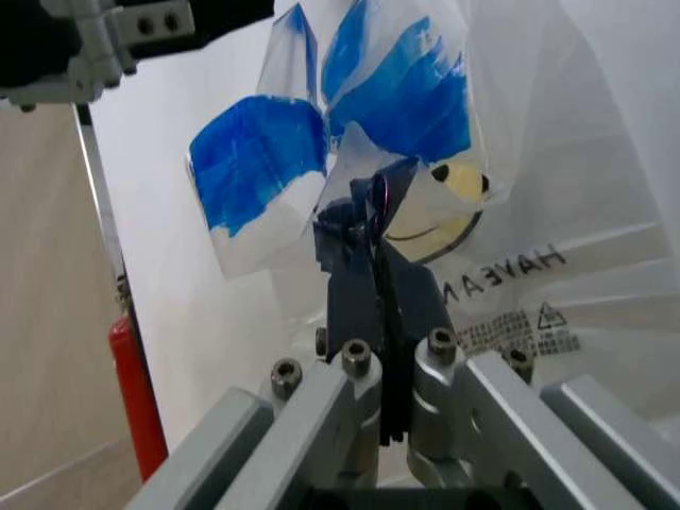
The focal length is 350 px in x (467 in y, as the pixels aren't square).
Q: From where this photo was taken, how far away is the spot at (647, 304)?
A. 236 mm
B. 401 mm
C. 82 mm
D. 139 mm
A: A
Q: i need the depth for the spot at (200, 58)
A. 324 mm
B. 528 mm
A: B
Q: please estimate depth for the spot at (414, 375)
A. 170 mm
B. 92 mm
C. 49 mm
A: B
